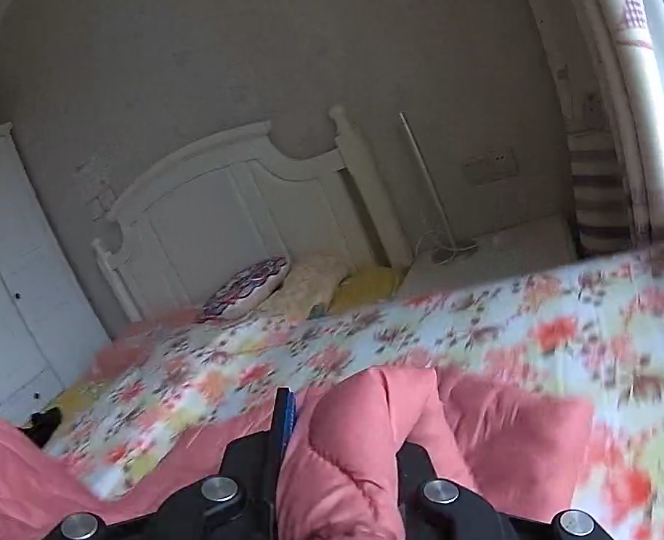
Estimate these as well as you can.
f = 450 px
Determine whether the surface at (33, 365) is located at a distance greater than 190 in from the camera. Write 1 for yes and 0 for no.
0
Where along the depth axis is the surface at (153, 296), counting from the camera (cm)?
around 209.4 cm
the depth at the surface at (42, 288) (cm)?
around 218.7 cm
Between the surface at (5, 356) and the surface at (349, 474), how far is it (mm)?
around 2594 mm
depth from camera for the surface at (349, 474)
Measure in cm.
around 8.9 cm
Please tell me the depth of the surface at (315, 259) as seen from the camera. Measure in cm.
around 156.4 cm
